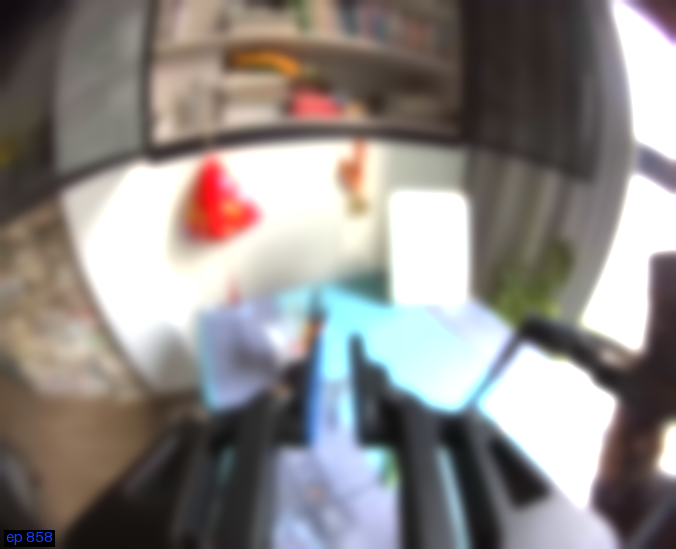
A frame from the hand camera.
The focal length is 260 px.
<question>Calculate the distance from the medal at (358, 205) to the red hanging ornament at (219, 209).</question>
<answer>41.4 centimeters</answer>
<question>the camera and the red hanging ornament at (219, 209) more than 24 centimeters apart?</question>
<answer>yes</answer>
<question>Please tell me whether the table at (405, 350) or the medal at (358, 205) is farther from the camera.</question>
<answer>the medal</answer>
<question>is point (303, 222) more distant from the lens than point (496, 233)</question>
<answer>no</answer>
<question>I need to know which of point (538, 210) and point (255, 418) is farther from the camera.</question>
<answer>point (538, 210)</answer>
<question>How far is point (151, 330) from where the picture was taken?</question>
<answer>60.4 centimeters</answer>
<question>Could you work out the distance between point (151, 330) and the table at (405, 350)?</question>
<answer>69.0 centimeters</answer>
